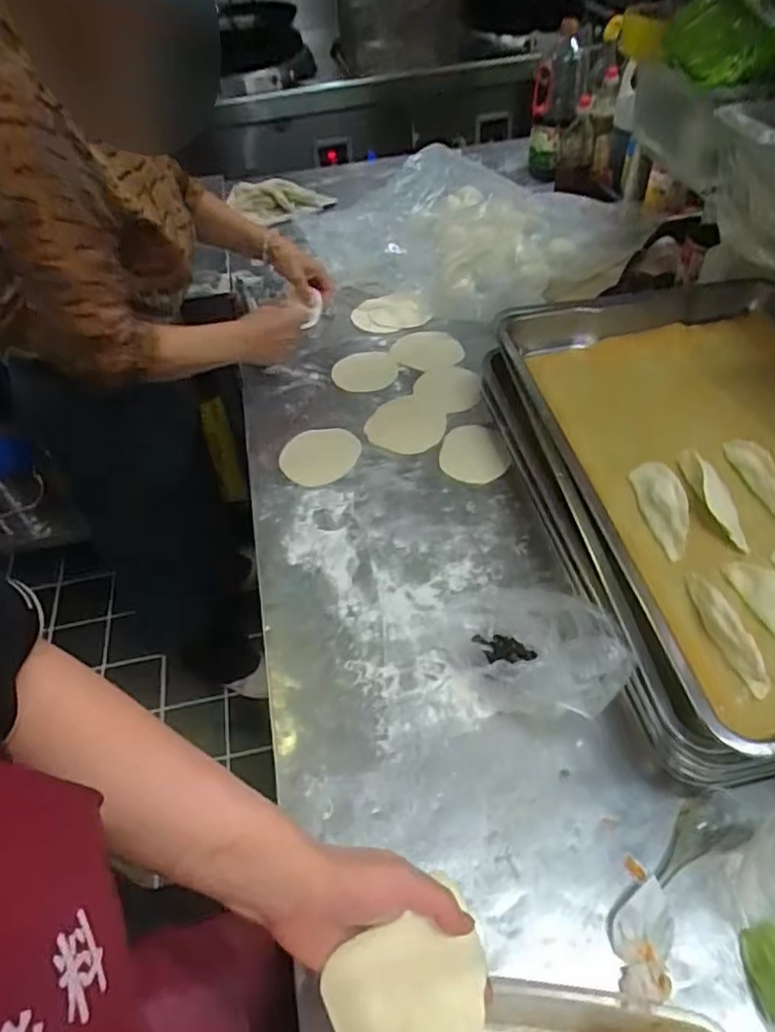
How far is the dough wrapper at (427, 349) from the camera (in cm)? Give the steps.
Edge pixels: (392, 358), (460, 344)
True size ≈ 11.3 cm
Size in pixels = sqrt((460 - 392)^2 + (358 - 344)^2) = 69 px
Focal length ≈ 650 px
Distance = focal length * true size / size in pixels = 650 * 11.3 / 69 = 106.4 cm
